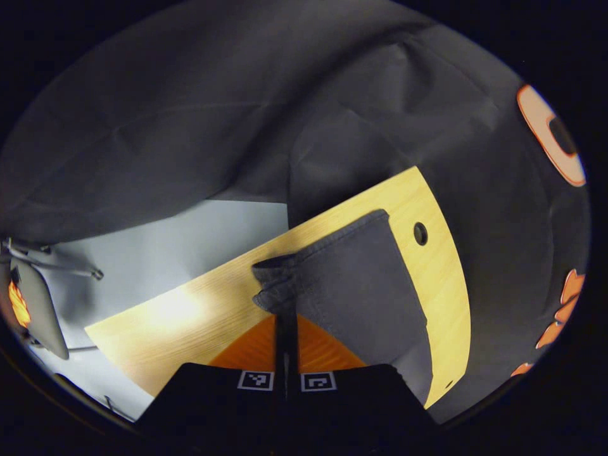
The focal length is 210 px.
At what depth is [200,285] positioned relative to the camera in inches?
8.56

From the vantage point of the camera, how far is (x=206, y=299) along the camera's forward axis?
0.216 metres

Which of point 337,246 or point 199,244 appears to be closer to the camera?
point 337,246

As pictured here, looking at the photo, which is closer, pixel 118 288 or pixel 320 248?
pixel 320 248

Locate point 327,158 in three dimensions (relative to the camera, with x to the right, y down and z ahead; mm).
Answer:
(82, -267, 649)

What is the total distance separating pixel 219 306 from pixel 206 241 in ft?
2.538

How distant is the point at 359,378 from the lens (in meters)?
0.062

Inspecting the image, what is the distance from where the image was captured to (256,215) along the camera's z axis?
1029 millimetres

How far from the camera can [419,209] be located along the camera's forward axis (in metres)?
0.420

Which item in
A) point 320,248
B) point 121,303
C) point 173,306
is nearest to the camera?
point 173,306

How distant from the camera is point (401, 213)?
389 millimetres

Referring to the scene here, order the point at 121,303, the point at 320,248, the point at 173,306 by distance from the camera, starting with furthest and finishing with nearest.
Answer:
the point at 121,303
the point at 320,248
the point at 173,306

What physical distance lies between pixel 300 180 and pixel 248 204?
37.3 centimetres

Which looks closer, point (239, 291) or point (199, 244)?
point (239, 291)

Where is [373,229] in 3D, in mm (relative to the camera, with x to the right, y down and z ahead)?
(118, 3, 331)

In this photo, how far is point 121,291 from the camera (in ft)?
2.136

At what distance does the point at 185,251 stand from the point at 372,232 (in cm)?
86.2

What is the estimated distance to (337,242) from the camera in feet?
0.970

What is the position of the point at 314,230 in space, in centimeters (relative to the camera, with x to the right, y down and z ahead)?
(1.5, 0.4, 29.4)

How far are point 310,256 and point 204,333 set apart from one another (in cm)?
18.5

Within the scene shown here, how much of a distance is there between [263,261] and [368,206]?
217 millimetres

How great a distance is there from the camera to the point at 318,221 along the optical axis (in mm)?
303

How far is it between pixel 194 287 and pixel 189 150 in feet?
1.440
